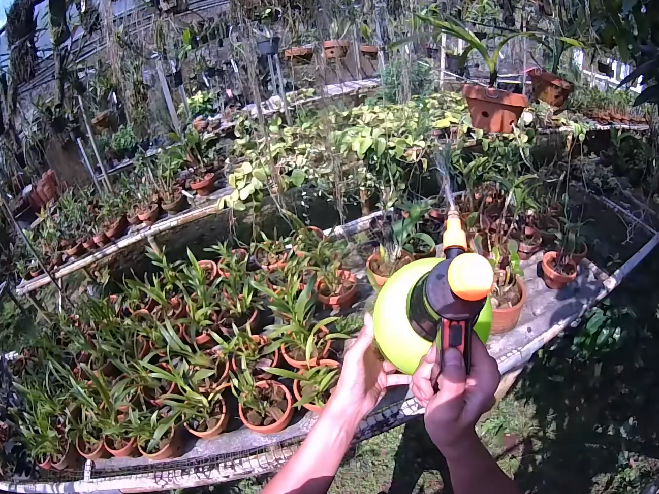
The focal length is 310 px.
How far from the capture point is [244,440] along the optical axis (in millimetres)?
707

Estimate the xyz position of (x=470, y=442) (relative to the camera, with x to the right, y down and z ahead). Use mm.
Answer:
(127, 176, 222)

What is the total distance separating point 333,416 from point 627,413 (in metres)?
1.72

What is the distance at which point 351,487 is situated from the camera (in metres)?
1.09

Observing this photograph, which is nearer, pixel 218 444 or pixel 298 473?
pixel 298 473

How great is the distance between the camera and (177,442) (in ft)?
2.14

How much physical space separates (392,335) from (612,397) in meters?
1.72

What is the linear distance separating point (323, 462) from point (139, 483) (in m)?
0.69

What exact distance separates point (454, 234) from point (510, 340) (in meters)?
0.78

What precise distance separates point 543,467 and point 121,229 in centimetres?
263.7

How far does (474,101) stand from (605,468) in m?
1.68

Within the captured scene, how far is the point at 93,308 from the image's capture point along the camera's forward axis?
39.84 inches

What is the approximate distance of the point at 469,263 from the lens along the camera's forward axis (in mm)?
188

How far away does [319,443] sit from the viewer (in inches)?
14.00

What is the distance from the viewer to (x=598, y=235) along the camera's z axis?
127.7 cm

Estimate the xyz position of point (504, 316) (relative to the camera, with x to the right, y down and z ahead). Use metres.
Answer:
(0.512, 0.198, 0.797)

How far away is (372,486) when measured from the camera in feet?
3.54

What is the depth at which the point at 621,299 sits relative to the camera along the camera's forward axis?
1.01 meters

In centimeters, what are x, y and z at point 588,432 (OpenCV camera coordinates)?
(128.1, 89.6, 93.5)
